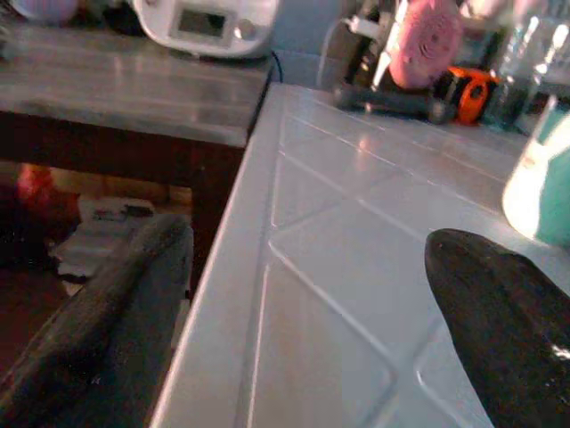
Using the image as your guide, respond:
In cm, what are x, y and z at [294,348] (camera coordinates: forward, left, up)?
(15.9, -0.3, -6.0)

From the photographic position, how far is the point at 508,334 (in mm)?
67

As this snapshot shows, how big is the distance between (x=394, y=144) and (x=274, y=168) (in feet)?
0.627

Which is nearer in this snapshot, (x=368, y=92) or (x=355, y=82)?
(x=368, y=92)

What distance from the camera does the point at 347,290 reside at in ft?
0.647

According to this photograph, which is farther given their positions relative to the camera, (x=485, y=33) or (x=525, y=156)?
(x=485, y=33)

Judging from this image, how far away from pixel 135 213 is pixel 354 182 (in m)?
0.772

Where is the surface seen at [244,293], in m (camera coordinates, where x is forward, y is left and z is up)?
(0.183, 0.022, -0.041)

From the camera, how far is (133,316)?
2.52 inches

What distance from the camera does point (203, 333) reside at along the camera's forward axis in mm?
158

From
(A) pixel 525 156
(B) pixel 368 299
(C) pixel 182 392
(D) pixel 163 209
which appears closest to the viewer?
(C) pixel 182 392

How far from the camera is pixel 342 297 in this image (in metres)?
0.192

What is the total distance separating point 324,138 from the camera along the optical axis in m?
0.421

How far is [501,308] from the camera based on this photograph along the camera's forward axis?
69 millimetres

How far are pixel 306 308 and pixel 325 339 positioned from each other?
0.066 ft

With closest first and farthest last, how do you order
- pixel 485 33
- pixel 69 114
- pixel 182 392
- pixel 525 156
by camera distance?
pixel 182 392 → pixel 525 156 → pixel 69 114 → pixel 485 33

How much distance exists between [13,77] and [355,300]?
0.486m

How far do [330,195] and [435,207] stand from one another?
0.300 ft

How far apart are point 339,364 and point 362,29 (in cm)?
70.7

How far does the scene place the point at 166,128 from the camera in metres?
0.388

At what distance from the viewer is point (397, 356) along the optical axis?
16.4cm

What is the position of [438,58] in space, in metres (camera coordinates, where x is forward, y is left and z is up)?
(0.603, -0.256, 0.259)
